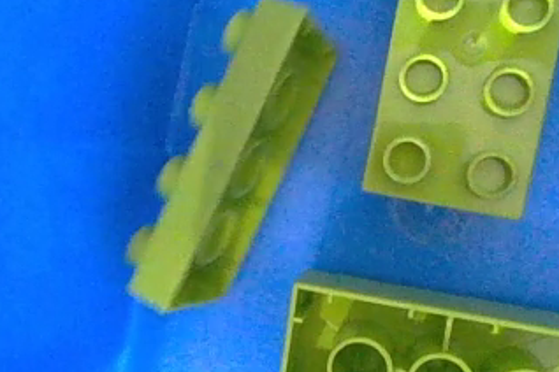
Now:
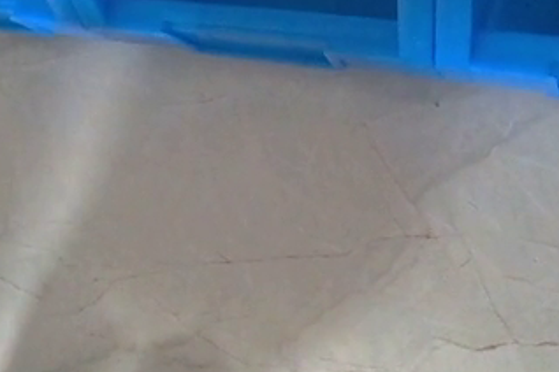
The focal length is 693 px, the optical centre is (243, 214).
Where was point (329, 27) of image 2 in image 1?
out of view
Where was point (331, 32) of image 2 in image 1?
out of view
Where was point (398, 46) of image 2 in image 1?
out of view
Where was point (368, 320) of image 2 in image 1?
out of view
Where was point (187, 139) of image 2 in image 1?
out of view
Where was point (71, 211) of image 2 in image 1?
out of view
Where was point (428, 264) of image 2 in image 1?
out of view
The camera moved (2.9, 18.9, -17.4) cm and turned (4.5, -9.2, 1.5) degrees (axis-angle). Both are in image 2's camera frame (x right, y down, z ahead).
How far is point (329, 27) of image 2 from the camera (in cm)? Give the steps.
Match in image 1: out of view, so can't triangulate
Depth by eye ≈ 26.3 cm
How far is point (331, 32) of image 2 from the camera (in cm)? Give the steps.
Match in image 1: out of view, so can't triangulate
Depth by eye ≈ 26.2 cm
